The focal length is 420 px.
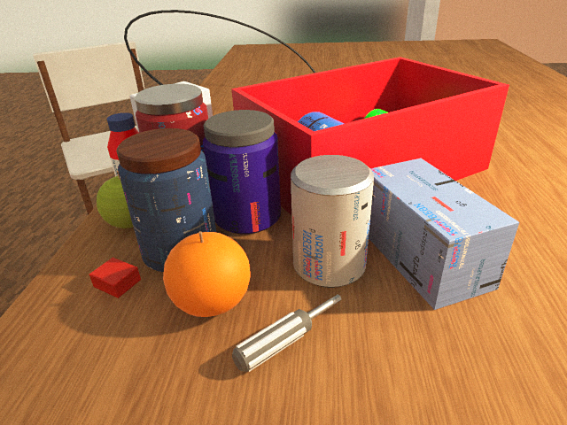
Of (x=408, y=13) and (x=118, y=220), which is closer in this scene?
(x=118, y=220)

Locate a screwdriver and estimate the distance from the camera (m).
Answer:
(276, 336), 0.333 m

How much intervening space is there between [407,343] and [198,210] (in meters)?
0.222

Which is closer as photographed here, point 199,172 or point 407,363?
point 407,363

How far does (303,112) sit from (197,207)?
0.967 ft

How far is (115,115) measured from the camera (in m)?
0.510

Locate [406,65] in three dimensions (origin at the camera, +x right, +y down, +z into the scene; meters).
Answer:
(0.196, -0.235, 0.669)

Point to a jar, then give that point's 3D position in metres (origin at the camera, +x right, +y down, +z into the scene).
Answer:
[243, 170], at (-0.042, -0.044, 0.436)

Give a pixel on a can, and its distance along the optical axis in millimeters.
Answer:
(330,219), 359 millimeters

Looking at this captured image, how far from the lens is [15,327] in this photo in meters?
0.378

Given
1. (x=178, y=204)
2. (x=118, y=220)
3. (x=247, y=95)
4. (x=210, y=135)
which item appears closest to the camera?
(x=178, y=204)

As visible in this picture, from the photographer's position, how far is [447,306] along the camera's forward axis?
0.380 m

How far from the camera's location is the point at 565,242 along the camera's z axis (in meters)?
0.453

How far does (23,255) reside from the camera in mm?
1988

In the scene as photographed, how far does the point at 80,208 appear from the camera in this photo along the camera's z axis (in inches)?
91.92

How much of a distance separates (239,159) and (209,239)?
0.105m

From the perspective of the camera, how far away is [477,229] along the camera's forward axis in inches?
13.65

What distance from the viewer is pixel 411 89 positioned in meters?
0.675

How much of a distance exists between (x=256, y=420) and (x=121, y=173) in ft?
0.781

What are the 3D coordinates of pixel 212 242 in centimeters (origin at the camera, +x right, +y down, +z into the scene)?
(-6.1, 2.5, 35.8)
